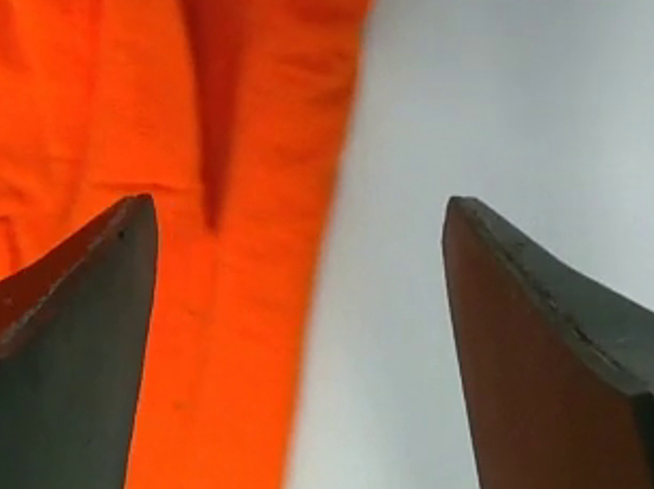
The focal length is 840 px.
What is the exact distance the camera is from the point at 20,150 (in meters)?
0.257

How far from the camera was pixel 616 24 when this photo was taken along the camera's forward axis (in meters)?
0.201

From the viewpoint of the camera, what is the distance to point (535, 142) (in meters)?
0.220

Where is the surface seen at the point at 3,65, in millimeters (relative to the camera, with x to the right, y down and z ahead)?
(-102, -56, 245)

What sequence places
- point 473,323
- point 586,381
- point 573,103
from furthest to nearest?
point 573,103
point 473,323
point 586,381

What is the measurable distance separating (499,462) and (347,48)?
0.136 metres

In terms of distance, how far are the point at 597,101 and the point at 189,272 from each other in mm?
133

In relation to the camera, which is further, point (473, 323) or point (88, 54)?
point (88, 54)

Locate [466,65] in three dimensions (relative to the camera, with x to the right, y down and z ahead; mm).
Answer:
(37, -49, 219)

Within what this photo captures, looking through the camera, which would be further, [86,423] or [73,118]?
[73,118]

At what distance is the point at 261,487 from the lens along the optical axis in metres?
0.295

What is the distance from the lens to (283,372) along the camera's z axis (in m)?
0.270

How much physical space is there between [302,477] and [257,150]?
0.421ft

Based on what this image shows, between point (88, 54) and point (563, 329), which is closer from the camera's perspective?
point (563, 329)

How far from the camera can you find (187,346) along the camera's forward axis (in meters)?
0.276

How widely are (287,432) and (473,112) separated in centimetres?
12.9

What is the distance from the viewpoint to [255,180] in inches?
9.48

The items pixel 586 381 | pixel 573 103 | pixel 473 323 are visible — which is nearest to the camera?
pixel 586 381

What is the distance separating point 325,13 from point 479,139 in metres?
0.055

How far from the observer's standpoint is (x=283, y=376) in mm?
271

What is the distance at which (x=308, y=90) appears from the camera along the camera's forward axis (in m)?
0.228

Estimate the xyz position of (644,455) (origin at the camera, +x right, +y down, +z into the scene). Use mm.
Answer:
(26, 18, 70)
